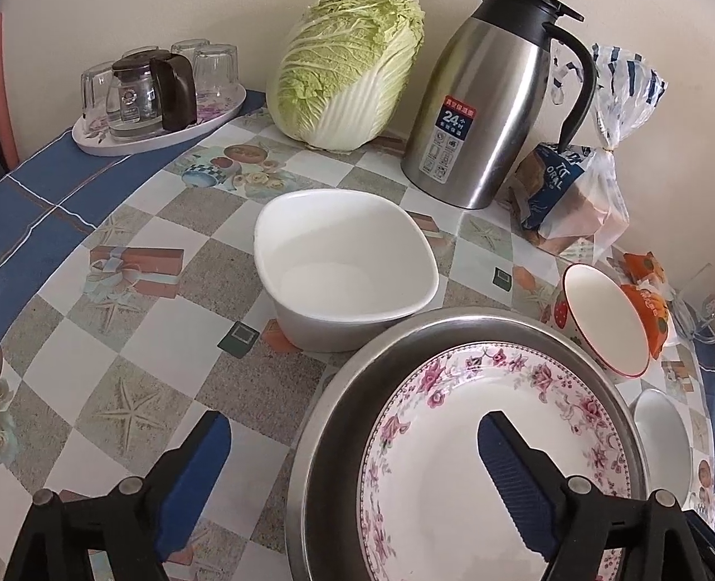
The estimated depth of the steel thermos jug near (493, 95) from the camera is 284 millimetres.
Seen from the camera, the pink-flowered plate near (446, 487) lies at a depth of 160 millimetres.
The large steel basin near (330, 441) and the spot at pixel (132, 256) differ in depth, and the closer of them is the large steel basin near (330, 441).
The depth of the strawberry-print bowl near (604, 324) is 272 millimetres.
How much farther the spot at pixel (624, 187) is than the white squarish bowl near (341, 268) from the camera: 123 millimetres.
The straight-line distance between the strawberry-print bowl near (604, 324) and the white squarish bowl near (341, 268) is 260 millimetres.
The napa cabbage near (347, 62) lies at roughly 279 millimetres from the camera.
